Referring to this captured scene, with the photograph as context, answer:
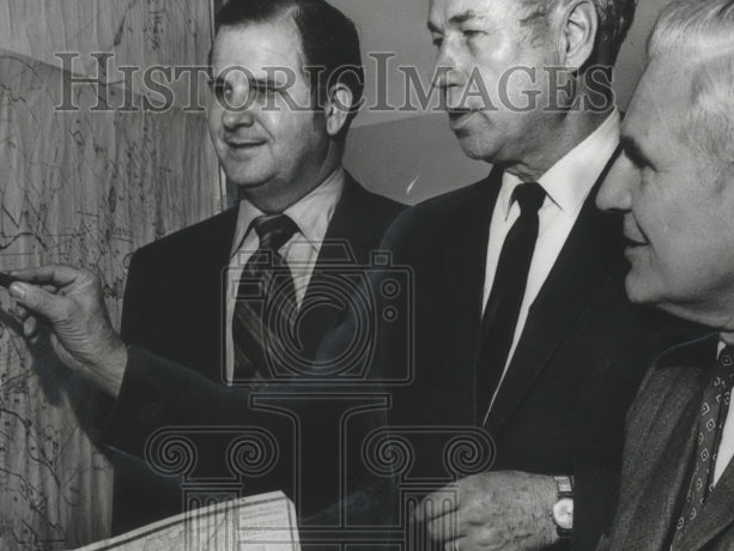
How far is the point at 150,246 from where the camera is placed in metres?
2.36

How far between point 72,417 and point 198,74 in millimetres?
748

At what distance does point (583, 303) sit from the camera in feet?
7.21

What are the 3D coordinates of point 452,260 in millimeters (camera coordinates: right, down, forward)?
(165, -29, 2261)

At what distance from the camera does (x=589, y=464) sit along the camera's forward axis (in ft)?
7.11

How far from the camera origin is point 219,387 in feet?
7.56

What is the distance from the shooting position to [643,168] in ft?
7.00

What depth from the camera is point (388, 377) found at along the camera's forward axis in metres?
2.25

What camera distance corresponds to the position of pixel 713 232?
2074 mm

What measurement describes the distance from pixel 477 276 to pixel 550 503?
0.45m

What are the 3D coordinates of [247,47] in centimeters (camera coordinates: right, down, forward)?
(-24, -46, 233)

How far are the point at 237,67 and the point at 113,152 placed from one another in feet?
1.03

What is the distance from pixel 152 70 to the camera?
2368mm

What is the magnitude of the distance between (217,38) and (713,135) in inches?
38.8

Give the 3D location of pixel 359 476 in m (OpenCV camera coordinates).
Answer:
(-0.01, 0.39, 2.26)

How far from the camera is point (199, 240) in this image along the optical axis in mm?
2346

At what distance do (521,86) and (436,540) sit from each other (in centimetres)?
88

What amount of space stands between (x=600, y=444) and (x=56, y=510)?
1099 millimetres
